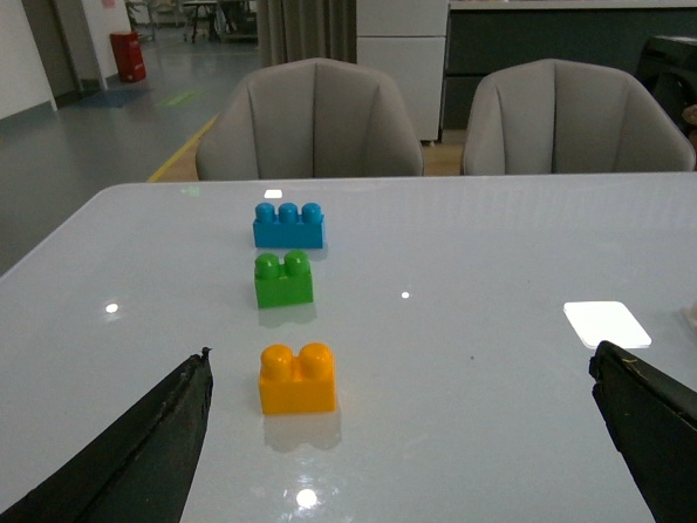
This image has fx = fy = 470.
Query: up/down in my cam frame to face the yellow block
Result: down
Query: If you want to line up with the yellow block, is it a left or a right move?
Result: left
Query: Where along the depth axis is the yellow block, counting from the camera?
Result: 0.380 m
